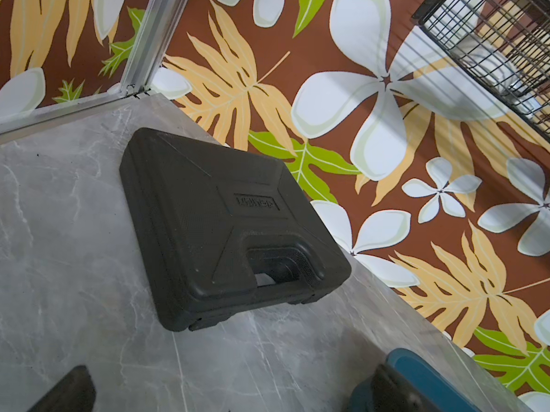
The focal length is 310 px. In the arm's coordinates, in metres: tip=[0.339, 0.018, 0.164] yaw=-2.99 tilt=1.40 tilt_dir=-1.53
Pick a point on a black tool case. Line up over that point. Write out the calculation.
Black tool case: pixel (228, 226)
Going straight down, the gripper lands: below the picture
Gap right in the picture ~ 0.048 m
Gap up in the picture ~ 0.170 m
Picture right, in the arm's axes = (cos(yaw), sin(yaw)) = (cos(-2.99), sin(-2.99)) = (-0.989, -0.151)
Picture up, in the arm's axes = (-sin(yaw), cos(yaw)) = (0.151, -0.989)
Move = gap right * picture right + gap up * picture up = 0.048 * (-0.989, -0.151) + 0.170 * (0.151, -0.989) = (-0.022, -0.175) m
New position = tip + move = (0.339, 0.018) + (-0.022, -0.175) = (0.317, -0.157) m
Distance to move = sqrt((-0.022)**2 + (-0.175)**2) = 0.176 m
Already lined up (within 0.02 m)? 0.176 >= 0.02, so no
